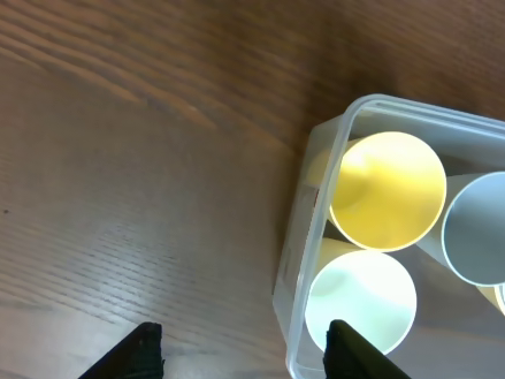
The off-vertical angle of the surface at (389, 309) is 68°.
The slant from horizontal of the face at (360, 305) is 6°.
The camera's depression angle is 79°.
